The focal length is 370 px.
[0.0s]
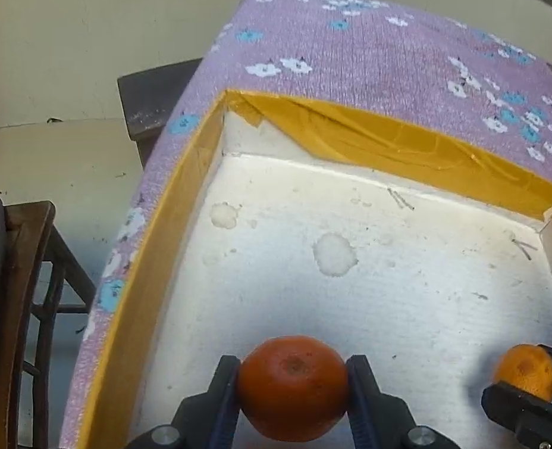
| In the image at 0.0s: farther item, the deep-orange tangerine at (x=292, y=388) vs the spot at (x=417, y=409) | The spot at (x=417, y=409) |
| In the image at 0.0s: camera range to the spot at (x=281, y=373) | 0.098 m |
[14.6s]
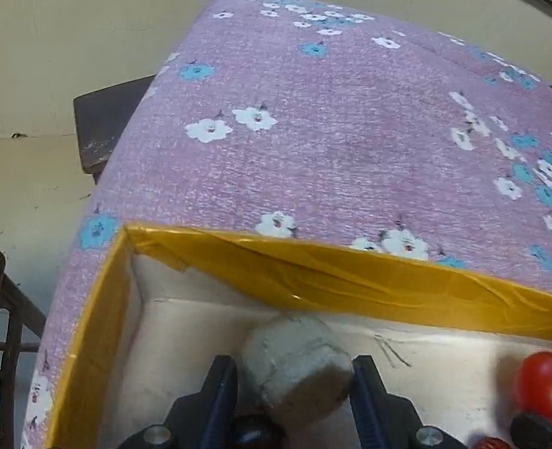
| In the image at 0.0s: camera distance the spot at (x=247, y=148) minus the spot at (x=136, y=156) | -1.076 m |
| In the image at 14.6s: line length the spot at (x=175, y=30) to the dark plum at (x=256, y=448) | 1.148 m |
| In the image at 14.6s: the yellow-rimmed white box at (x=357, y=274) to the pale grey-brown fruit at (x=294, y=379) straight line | 0.044 m |
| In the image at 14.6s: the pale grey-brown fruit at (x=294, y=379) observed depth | 0.096 m |
